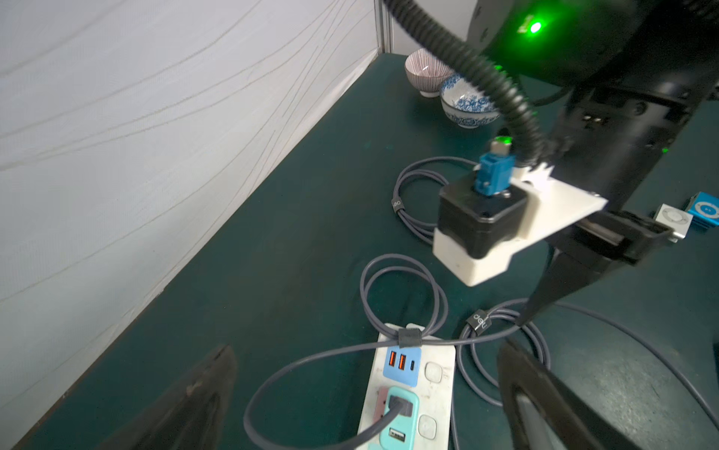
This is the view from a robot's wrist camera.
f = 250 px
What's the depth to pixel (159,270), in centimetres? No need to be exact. about 39 centimeters
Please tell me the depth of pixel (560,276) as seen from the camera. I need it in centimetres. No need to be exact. about 17 centimeters
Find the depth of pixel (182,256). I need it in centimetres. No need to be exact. about 41 centimeters
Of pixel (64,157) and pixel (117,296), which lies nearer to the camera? pixel (64,157)
